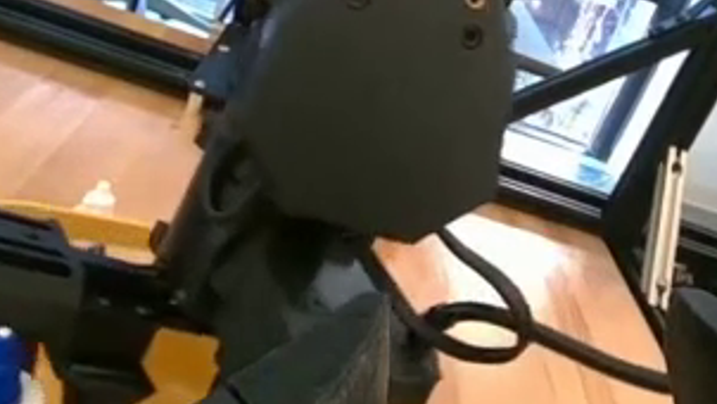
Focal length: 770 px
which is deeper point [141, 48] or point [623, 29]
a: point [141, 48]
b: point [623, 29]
b
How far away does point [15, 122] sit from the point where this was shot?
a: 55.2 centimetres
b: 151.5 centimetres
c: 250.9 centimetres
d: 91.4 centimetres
a
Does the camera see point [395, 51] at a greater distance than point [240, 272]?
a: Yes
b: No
b
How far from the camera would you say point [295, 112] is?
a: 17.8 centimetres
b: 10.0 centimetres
a
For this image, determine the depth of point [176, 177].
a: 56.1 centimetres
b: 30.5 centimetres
a
